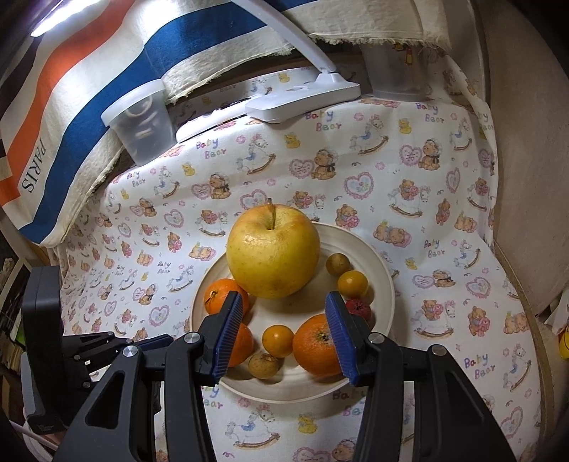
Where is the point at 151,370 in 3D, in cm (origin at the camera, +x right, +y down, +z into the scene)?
(-5.0, 5.0, 6.0)

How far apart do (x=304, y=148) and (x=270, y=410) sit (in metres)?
0.259

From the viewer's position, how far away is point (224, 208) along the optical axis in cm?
28.4

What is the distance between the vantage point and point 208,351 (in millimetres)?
70

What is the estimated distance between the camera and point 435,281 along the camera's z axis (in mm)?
201

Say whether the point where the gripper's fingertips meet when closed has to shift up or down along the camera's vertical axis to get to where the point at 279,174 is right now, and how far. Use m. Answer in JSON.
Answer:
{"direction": "up", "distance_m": 0.114}

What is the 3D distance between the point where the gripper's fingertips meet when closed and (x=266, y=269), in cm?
4.7

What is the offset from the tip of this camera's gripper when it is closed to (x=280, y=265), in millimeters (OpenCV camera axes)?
(-4, -17, 42)

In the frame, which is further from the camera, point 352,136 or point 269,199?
point 269,199

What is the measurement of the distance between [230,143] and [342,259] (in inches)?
6.94

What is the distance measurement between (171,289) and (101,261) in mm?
277

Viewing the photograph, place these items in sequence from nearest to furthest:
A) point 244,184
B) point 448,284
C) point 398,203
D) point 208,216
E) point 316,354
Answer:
1. point 316,354
2. point 448,284
3. point 398,203
4. point 244,184
5. point 208,216

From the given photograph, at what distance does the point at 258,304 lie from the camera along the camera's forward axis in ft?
0.707

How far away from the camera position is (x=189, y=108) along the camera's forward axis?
0.296 metres

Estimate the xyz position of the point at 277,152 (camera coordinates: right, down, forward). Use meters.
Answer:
(-0.008, -0.098, 0.231)

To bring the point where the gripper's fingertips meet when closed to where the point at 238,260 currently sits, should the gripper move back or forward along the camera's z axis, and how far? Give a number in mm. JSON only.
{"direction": "forward", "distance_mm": 51}

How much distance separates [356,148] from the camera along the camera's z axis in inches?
8.66

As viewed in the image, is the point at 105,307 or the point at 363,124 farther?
the point at 105,307

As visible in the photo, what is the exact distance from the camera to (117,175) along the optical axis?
0.275 meters

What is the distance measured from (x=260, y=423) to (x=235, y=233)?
168 millimetres

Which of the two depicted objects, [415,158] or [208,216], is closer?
[415,158]

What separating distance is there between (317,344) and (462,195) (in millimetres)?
264

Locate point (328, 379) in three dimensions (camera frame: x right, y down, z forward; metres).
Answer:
(0.033, 0.107, 0.141)

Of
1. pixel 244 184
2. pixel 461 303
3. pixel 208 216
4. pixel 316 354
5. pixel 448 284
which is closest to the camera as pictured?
pixel 316 354

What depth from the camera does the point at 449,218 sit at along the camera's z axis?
8.83 inches

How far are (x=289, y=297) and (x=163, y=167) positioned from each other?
22.6 centimetres

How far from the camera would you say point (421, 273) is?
8.68 inches
